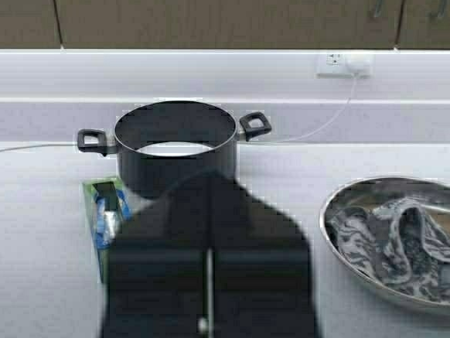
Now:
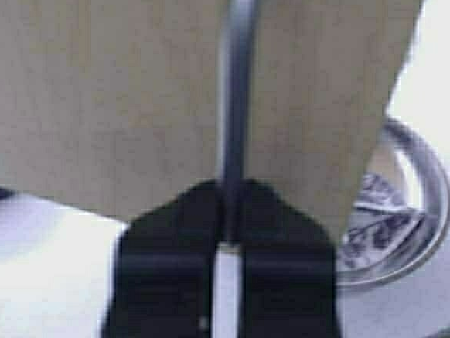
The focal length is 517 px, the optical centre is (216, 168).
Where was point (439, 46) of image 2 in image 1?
out of view
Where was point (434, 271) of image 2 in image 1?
out of view
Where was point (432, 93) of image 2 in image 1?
out of view
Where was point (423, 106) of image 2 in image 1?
out of view
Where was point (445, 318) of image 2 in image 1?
out of view
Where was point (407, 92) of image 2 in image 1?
out of view
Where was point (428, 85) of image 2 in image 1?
out of view
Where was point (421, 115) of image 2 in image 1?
out of view
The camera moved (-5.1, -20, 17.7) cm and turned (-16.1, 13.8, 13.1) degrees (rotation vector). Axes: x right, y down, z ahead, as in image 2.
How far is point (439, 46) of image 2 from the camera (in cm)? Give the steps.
Match in image 1: out of view, so can't triangulate
Estimated depth ≈ 80.6 cm
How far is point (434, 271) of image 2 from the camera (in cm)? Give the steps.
Match in image 1: out of view, so can't triangulate
Estimated depth ≈ 54.2 cm
